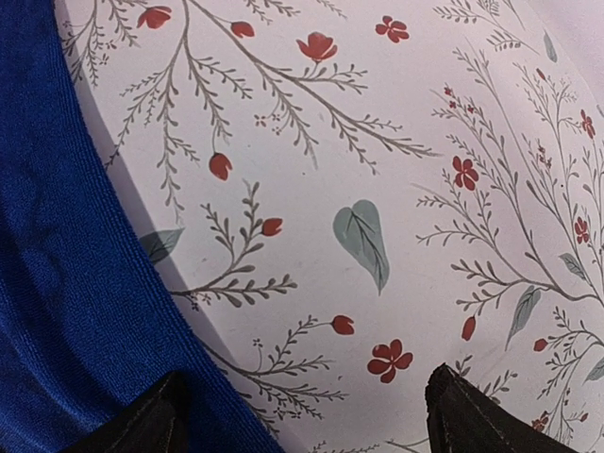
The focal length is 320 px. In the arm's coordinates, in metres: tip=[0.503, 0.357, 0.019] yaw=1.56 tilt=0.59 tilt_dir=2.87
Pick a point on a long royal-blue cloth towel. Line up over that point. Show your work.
Long royal-blue cloth towel: at (92, 329)
Going straight down, the gripper lands at: (303, 379)
Error right in the picture ≈ -0.073 m
Error up in the picture ≈ 0.017 m
Picture right, in the arm's axes = (cos(yaw), sin(yaw)) = (cos(1.56), sin(1.56)) = (0.011, 1.000)
Picture up, in the arm's axes = (-sin(yaw), cos(yaw)) = (-1.000, 0.011)
Move = error right × picture right + error up × picture up = -0.073 × (0.011, 1.000) + 0.017 × (-1.000, 0.011) = (-0.018, -0.073) m
Target = tip + move = (0.503, 0.357) + (-0.018, -0.073) = (0.485, 0.284) m
Length of the move = √((-0.018)² + (-0.073)²) = 0.075 m
Lined up already (within 0.02 m)? 0.075 ≥ 0.02, so no
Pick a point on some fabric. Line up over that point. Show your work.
Fabric: at (372, 263)
Going straight down, the gripper lands at: (303, 379)
Error right in the picture ≈ 0.026 m
Error up in the picture ≈ 0.039 m
Picture right, in the arm's axes = (cos(yaw), sin(yaw)) = (cos(1.56), sin(1.56)) = (0.011, 1.000)
Picture up, in the arm's axes = (-sin(yaw), cos(yaw)) = (-1.000, 0.011)
Move = error right × picture right + error up × picture up = 0.026 × (0.011, 1.000) + 0.039 × (-1.000, 0.011) = (-0.039, 0.026) m
Target = tip + move = (0.503, 0.357) + (-0.039, 0.026) = (0.464, 0.383) m
Length of the move = √((-0.039)² + 0.026²) = 0.047 m
Lined up already (within 0.02 m)? 0.047 ≥ 0.02, so no
